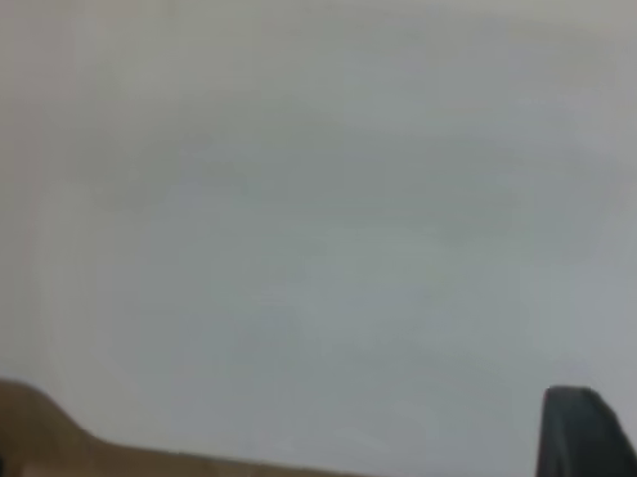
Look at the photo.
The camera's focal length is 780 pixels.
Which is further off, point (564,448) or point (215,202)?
point (215,202)

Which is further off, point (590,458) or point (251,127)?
point (251,127)

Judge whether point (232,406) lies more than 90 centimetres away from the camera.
no

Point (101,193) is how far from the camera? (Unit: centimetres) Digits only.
44.6

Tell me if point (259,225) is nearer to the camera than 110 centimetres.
yes

